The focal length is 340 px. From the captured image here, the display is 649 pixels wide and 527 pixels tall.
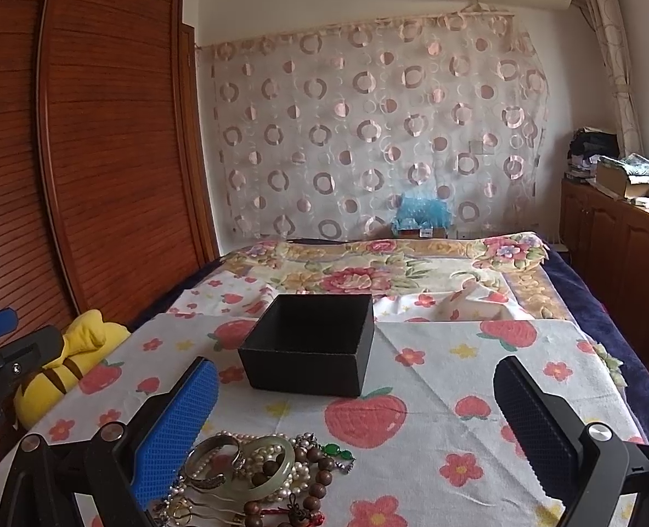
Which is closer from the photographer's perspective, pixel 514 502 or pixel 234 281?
pixel 514 502

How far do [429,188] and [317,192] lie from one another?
755mm

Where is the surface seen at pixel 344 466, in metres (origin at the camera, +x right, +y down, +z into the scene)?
(0.014, 0.174, 0.252)

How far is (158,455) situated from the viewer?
2.76 inches

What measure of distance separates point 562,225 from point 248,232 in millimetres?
2261

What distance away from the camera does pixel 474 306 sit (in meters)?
0.815

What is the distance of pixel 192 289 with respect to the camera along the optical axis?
3.853 ft

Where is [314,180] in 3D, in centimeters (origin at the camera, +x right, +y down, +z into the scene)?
(-7.2, -56.3, 224.5)

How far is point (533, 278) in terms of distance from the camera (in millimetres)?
1073

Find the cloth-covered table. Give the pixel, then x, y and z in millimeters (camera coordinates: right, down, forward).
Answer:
(469, 446), at (124, 162, 247)

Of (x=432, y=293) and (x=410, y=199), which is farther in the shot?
(x=410, y=199)

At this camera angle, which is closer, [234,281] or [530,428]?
[530,428]

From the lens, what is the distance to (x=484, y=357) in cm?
35.5

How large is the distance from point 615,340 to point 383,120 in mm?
1811

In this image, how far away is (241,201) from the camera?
7.937ft

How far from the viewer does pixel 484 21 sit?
62.14 inches

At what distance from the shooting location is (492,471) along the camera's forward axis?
21.5 centimetres

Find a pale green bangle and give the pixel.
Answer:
[266,465]

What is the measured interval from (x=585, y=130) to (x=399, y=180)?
1.305m
